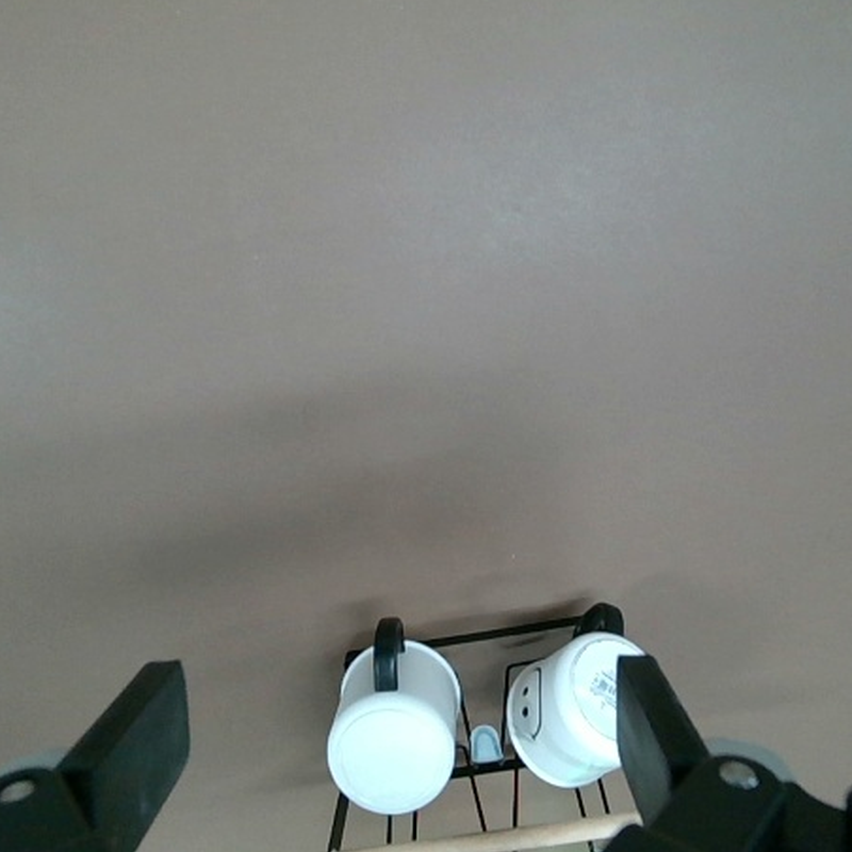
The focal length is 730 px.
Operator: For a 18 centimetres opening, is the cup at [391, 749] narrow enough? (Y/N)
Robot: Y.
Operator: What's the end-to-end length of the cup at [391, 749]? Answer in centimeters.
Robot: 12
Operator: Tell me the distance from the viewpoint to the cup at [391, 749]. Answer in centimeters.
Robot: 49
